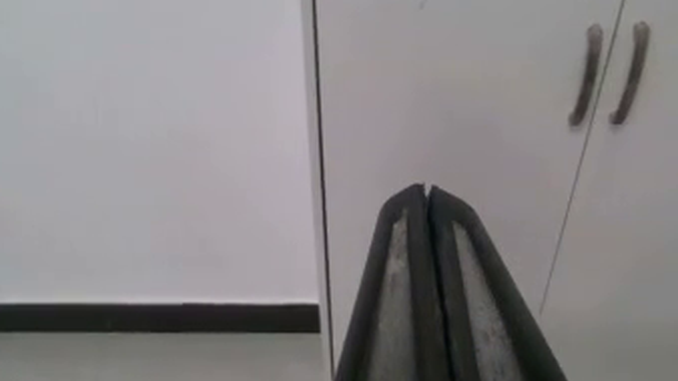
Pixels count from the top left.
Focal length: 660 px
- Now find how far the surface at (185, 29) is from the surface at (309, 241). (Unit: mm) Answer in a sentence.
- The distance separating the surface at (309, 241) and the surface at (185, 29) is roughly 398 millimetres.
- Range to the surface at (618, 109) in mm? Answer in a sentence.
- The depth of the surface at (618, 109) is 609 millimetres.
- Checking: how far is the surface at (416, 79) from my camera right now in mm? Answer in a sentence.
- The surface at (416, 79) lies at roughly 594 millimetres from the camera.
- Depth reading at the surface at (466, 113) in mm? Answer in a sentence.
- The camera sees the surface at (466, 113) at a depth of 616 millimetres.
- Work out how far the surface at (309, 241) is from the camera's viewpoint. (Unit: mm) Answer in a sentence.
- The camera's distance to the surface at (309, 241) comes out to 1114 millimetres.
- camera to the surface at (352, 99) distance pls
(Unit: mm) Answer in a sentence.
- Measured from the camera, the surface at (352, 99) is 605 millimetres away.
